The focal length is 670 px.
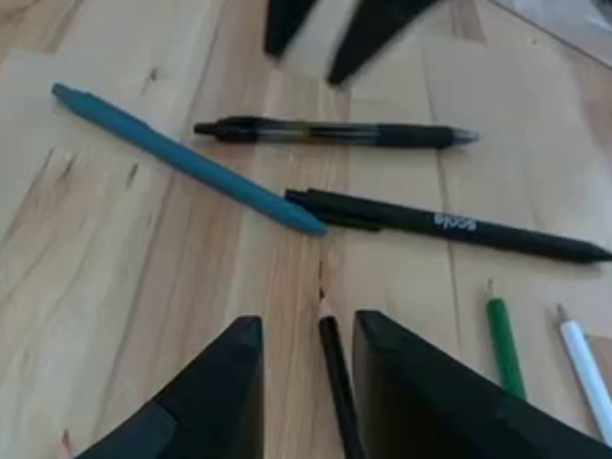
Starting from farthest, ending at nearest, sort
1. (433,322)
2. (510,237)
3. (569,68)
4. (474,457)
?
(569,68)
(510,237)
(433,322)
(474,457)

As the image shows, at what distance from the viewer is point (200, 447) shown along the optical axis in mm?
62

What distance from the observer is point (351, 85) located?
367 millimetres

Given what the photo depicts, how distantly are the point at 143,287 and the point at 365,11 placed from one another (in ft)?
0.43

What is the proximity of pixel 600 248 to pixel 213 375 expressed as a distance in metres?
0.26

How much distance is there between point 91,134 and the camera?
0.29 meters

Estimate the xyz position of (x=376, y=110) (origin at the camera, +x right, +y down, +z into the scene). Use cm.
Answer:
(3.6, -6.3, 35.6)

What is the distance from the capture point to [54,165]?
27.5 cm

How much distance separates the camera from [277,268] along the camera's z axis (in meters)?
0.26

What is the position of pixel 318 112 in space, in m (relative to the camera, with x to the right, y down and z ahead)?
(0.006, -0.060, 0.344)

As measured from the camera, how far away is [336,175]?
31.1 centimetres

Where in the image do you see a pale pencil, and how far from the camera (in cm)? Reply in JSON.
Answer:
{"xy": [592, 379], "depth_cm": 25.1}

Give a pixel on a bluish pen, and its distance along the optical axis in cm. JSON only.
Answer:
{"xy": [186, 159], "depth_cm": 28.7}

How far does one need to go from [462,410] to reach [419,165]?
265mm

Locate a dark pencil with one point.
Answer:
(338,390)

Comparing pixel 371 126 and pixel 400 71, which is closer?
pixel 371 126

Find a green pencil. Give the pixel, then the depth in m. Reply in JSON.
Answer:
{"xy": [507, 344], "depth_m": 0.255}

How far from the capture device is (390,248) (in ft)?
0.93

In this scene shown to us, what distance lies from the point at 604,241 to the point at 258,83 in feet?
0.60

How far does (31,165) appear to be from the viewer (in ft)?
0.89

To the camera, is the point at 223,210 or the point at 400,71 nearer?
the point at 223,210
